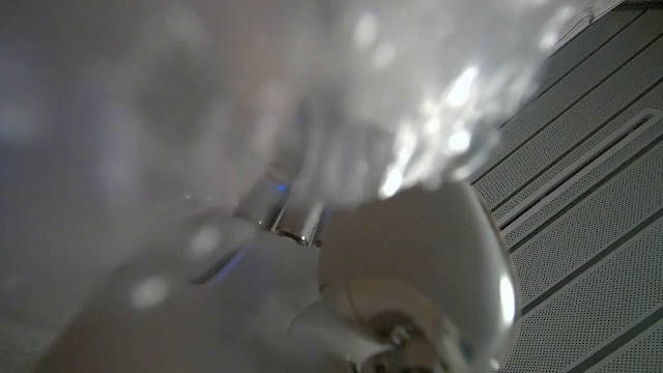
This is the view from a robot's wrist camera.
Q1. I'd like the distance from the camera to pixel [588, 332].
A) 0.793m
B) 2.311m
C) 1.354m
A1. A

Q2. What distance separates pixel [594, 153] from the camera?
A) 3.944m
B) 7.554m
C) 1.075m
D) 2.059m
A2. C

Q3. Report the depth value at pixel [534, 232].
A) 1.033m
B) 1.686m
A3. A

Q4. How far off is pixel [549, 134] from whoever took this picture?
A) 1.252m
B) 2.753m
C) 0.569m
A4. A

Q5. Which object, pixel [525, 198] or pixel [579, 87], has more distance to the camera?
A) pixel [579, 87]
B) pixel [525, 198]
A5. A

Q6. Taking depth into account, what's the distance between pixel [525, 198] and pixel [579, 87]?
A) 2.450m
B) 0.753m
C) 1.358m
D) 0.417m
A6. B

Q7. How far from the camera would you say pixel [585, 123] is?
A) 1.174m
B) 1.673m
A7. A

